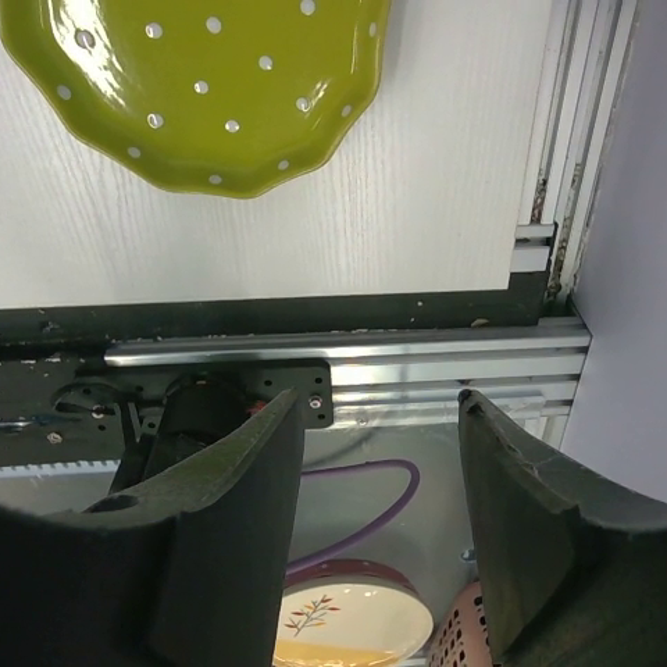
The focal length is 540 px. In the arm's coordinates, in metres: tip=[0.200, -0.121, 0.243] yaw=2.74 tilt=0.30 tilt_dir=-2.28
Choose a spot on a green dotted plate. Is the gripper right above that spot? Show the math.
Green dotted plate: pixel (228, 97)
Spot straight below the gripper: (348, 150)
Offset right in the picture ≈ -0.068 m
Offset up in the picture ≈ 0.034 m
Picture right, in the arm's axes = (cos(yaw), sin(yaw)) = (cos(2.74), sin(2.74)) = (-0.920, 0.391)
Picture up, in the arm's axes = (-sin(yaw), cos(yaw)) = (-0.391, -0.920)
Move = offset right × picture right + offset up × picture up = -0.068 × (-0.920, 0.391) + 0.034 × (-0.391, -0.920) = (0.049, -0.058) m
New position = tip + move = (0.200, -0.121) + (0.049, -0.058) = (0.249, -0.179) m
Length of the move = √(0.049² + (-0.058)²) = 0.076 m
Lined up (within 0.02 m)? 0.076 ≥ 0.02, so no
